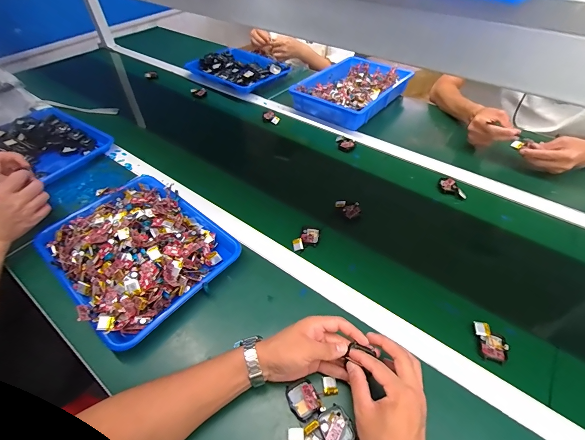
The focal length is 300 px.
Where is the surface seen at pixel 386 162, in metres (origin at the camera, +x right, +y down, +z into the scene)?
(0.229, -0.140, 0.742)

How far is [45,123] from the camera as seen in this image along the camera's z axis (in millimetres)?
794

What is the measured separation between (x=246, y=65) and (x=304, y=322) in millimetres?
975

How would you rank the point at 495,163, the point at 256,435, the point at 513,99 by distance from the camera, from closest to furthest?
the point at 256,435 < the point at 495,163 < the point at 513,99

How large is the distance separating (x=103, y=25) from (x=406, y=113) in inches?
50.98

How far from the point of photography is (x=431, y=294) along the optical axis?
51.8cm

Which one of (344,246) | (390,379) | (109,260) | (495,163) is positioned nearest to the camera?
(390,379)

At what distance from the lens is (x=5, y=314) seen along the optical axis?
54.2 cm

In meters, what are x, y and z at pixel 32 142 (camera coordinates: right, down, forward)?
(-0.674, -0.201, 0.786)

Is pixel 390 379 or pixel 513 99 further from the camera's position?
pixel 513 99

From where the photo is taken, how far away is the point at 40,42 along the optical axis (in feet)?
5.187

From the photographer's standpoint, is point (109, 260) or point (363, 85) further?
point (363, 85)

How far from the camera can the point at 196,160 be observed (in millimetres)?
1009

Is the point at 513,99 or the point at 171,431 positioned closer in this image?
the point at 171,431

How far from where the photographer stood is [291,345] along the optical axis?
0.384 m

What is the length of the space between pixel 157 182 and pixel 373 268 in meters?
0.507

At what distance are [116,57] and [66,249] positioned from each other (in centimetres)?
109.5

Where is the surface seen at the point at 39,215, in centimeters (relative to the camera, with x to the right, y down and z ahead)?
(-46.6, -0.9, 56.0)

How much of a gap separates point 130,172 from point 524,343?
842mm

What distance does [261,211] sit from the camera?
3.677ft

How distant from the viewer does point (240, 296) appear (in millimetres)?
513

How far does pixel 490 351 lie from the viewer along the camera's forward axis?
0.438m

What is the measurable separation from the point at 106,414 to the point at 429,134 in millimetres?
904
